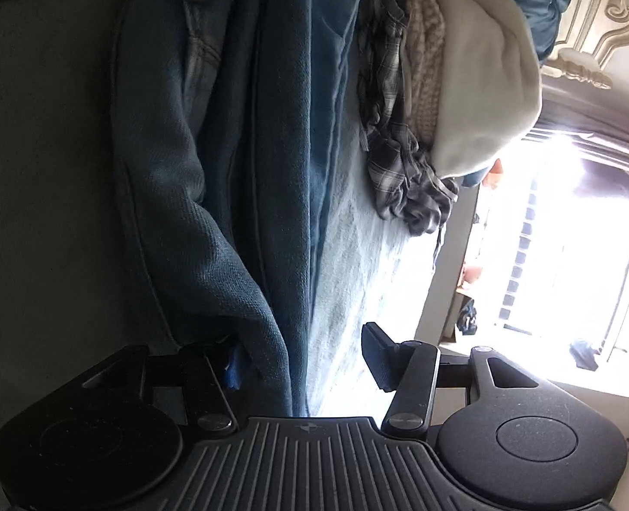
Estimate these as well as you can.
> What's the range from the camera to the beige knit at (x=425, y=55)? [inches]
12.5 in
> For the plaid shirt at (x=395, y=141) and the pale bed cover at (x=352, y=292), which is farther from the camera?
the pale bed cover
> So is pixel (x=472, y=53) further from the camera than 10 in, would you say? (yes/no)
yes
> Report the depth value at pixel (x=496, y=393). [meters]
0.066 m
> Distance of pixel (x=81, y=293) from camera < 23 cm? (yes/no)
yes
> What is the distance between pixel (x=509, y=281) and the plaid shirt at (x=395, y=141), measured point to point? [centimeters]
244.5 cm
